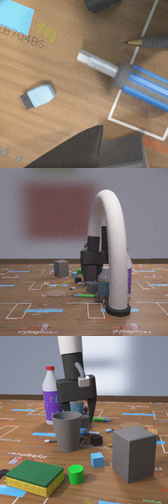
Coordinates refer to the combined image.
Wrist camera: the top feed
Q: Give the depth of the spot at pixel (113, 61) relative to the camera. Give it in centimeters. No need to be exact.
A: Approximately 16 centimeters
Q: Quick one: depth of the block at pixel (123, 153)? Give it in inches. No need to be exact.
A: Approximately 6 inches
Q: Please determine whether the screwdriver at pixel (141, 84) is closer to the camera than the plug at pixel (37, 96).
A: Yes
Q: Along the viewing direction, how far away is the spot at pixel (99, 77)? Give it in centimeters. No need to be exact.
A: Approximately 17 centimeters
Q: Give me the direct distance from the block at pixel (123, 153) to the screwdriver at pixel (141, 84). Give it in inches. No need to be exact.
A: Approximately 2 inches
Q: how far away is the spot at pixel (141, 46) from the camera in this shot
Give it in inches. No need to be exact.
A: Approximately 6 inches
